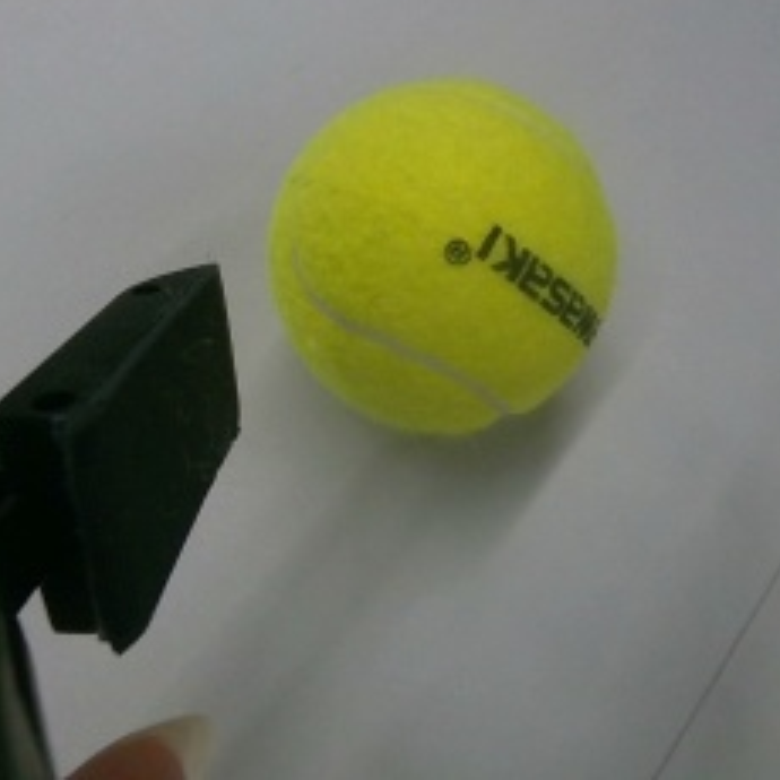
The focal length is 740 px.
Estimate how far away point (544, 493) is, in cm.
16.1
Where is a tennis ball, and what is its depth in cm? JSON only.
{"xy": [445, 245], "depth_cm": 11.5}
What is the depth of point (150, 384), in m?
0.081
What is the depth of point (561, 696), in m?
0.144
